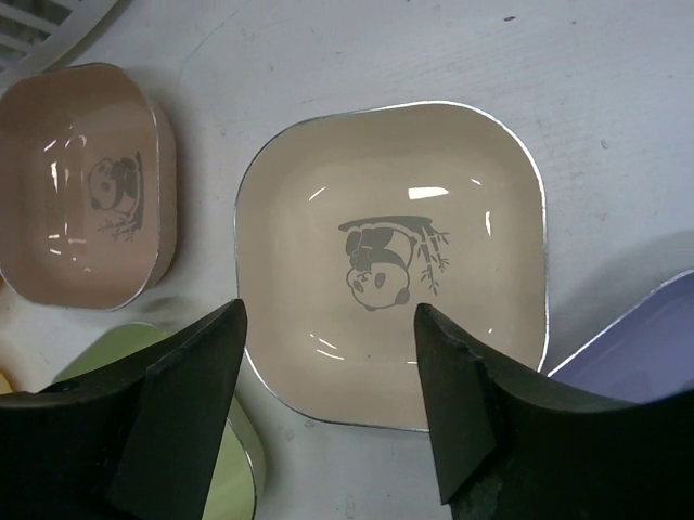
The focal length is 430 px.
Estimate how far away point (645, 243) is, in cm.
18.2
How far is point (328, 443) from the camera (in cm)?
24.1
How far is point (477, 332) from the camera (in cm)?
20.6
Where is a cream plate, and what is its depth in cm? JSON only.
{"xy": [390, 272], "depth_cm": 22.2}
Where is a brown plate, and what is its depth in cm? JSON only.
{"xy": [81, 184], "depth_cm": 29.2}
